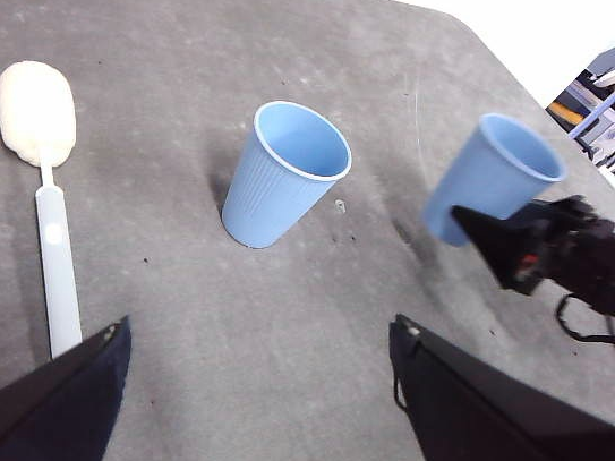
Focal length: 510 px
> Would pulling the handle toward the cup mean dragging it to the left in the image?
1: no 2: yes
1
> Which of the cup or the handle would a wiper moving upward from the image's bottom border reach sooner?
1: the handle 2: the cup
1
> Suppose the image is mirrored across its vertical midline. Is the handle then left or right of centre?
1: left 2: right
2
